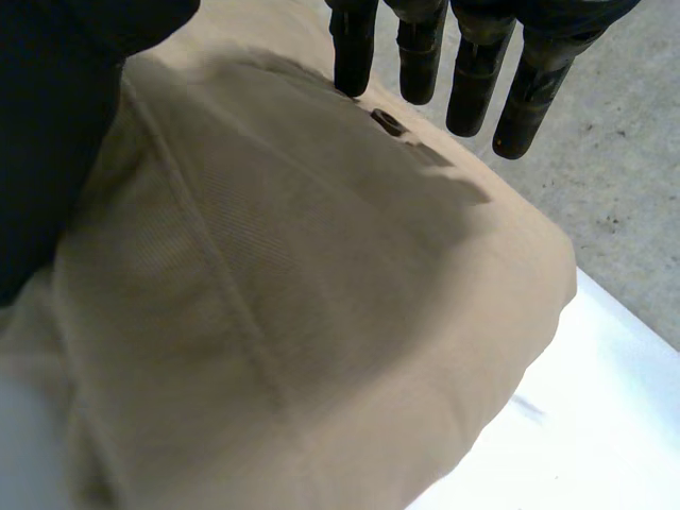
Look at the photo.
Input: The spot at pixel (541,164) is further than the spot at pixel (675,226) by how much? Reply in plain English.
Output: 0.083 m, approximately.
Input: What's the as-the-crow-flies distance from the spot at pixel (600,293) to the spot at pixel (626,80)? Reply in plain English.
Output: approx 0.288 m
Input: distance camera the spot at pixel (665,107)
Reply in plain English.
Output: 0.532 m.
Input: What's the distance from my viewpoint to the spot at pixel (655,279)? Reply in plain English.
Output: Looks like 0.551 m.
Input: For this image, determine the depth of the spot at pixel (626,80). Reply in plain English.
Output: 0.552 m from the camera.
Input: need distance the spot at pixel (655,279) to the spot at pixel (675,226)
Reply in plain English.
Output: Around 0.073 m, point to point.
Input: Checking: how far is the spot at pixel (600,293) from my camera right now? Reply in plain English.
Output: Somewhere near 0.524 m.
